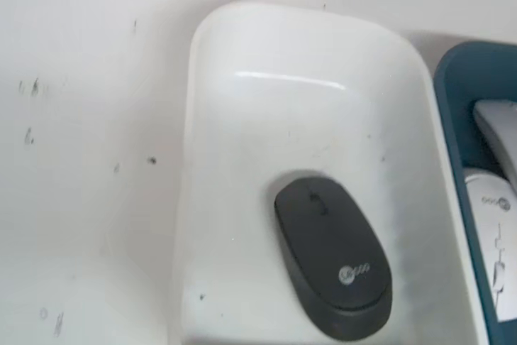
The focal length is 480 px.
[INFO] the matte black oval mouse located at (328, 241) width, estimated (centimetres): 5.8
